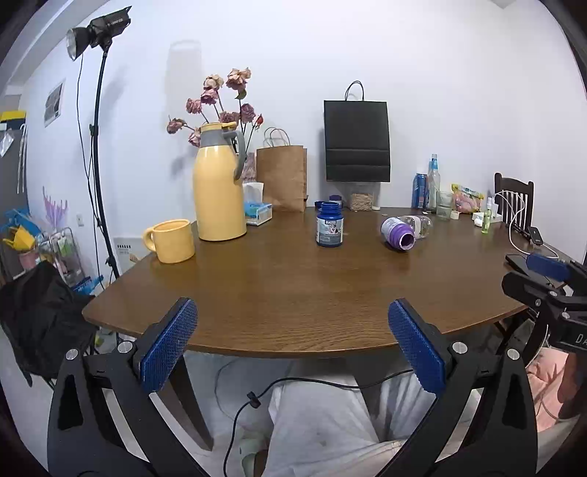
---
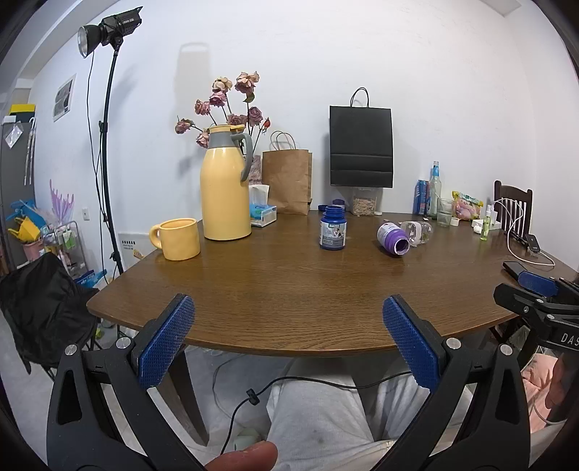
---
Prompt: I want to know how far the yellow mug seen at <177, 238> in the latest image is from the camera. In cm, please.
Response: 44.5

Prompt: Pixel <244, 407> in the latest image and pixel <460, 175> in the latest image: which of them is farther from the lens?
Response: pixel <460, 175> in the latest image

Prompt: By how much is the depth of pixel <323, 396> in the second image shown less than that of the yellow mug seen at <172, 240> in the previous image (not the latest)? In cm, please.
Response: 15.9

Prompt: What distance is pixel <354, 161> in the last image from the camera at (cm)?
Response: 80.3

